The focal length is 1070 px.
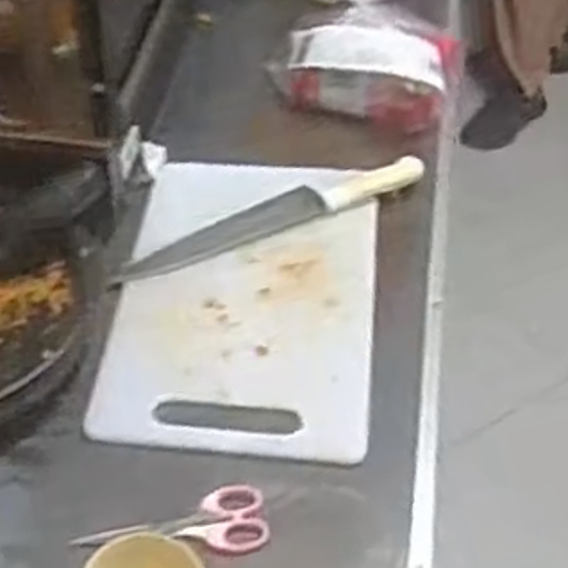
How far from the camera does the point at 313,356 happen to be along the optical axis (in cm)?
102.3

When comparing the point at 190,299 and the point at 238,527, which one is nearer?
the point at 238,527

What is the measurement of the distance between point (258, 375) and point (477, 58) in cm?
180.3

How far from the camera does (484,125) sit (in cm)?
265.2

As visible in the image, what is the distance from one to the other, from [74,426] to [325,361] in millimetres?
241

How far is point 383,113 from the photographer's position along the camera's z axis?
1287 mm

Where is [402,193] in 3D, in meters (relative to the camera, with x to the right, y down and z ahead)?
(0.128, -0.098, 1.175)

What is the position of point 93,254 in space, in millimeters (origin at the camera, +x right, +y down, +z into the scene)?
(-186, -29, 1038)

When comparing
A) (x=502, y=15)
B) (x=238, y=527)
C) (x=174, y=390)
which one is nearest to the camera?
(x=238, y=527)

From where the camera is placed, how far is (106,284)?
41.26 inches

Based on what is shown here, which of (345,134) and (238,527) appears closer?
(238,527)

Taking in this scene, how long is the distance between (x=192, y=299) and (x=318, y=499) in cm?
25.9

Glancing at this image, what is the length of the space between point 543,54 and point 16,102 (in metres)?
1.827

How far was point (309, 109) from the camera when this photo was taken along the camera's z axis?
4.355 ft

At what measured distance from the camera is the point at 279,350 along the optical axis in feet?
3.368

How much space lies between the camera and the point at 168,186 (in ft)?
3.920

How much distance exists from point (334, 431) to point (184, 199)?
1.150 feet

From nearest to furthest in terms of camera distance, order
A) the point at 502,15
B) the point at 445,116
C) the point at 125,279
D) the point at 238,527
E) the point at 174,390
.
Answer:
the point at 238,527, the point at 174,390, the point at 125,279, the point at 445,116, the point at 502,15

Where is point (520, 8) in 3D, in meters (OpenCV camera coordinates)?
(0.554, -0.648, 2.549)

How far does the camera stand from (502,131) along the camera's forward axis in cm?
265.4

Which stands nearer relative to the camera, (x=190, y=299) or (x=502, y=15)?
(x=190, y=299)

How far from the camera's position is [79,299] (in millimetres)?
1026

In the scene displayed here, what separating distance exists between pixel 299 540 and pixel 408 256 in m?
0.349
